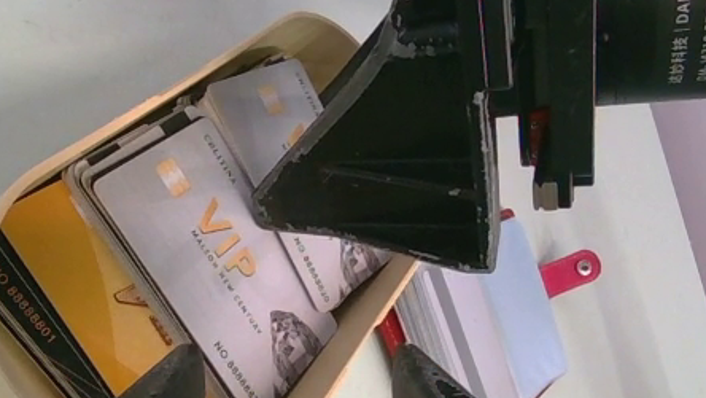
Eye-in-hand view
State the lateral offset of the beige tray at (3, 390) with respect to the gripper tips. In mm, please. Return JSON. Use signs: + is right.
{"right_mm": -63}

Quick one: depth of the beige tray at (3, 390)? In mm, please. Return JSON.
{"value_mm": 147}

